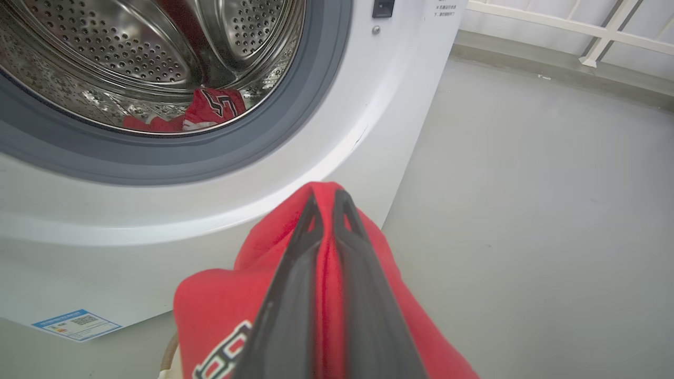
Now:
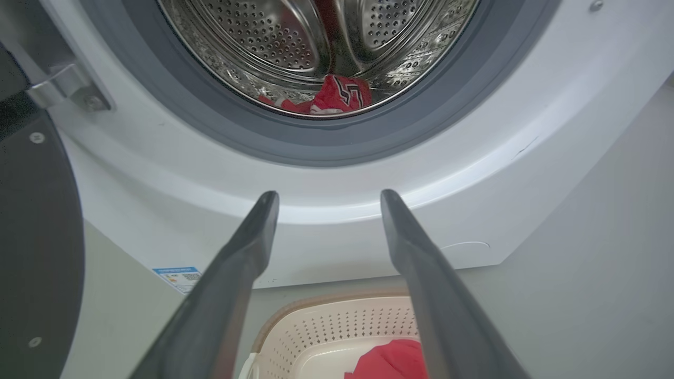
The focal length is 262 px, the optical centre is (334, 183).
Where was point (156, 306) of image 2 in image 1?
[50, 363]
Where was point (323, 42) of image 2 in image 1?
[190, 54]
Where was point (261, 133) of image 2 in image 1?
[120, 160]
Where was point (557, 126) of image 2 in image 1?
[378, 119]
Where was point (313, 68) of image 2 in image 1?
[185, 80]
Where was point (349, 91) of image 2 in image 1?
[221, 103]
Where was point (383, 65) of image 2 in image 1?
[257, 72]
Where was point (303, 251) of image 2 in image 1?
[199, 263]
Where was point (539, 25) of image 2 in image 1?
[339, 47]
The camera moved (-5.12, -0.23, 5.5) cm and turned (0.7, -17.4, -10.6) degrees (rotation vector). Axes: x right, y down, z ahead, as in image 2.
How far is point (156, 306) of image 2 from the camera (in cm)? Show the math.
Same point in image 1: (50, 363)
Lens distortion: too large to triangulate
Depth by eye ≈ 50.0 cm
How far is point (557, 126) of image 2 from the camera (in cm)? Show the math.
Same point in image 1: (378, 119)
Lens distortion: too large to triangulate
Depth by eye ≈ 24.8 cm
